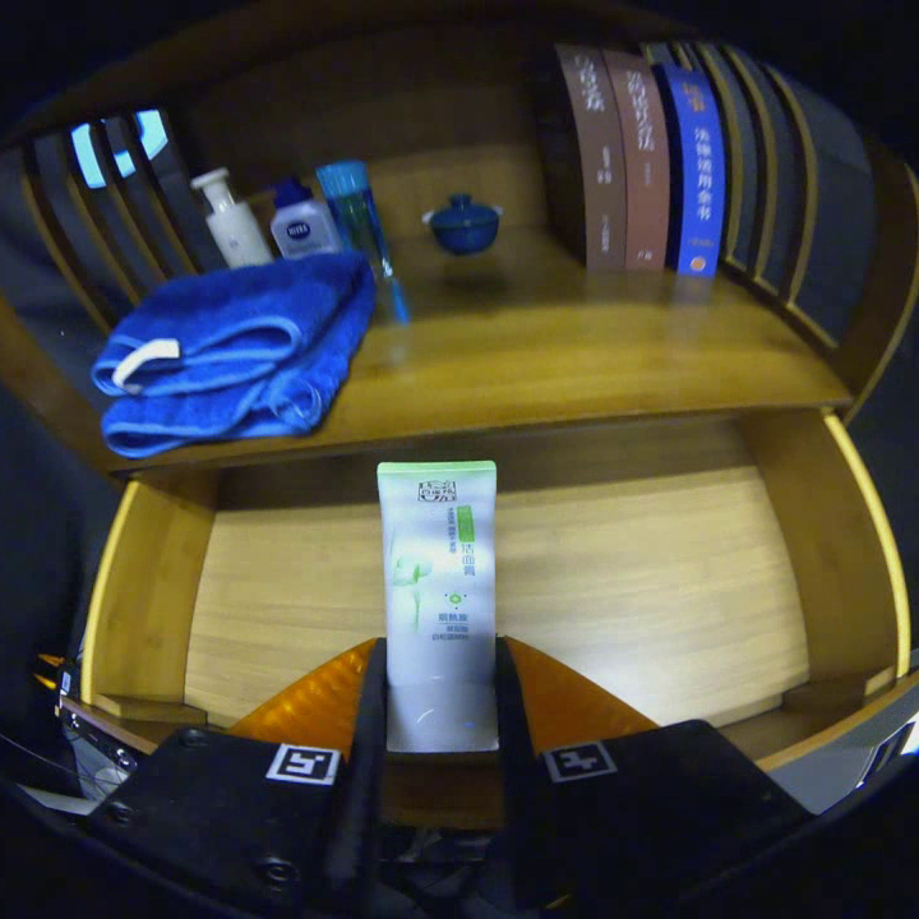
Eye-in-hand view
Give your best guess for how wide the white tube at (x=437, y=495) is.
35 mm.
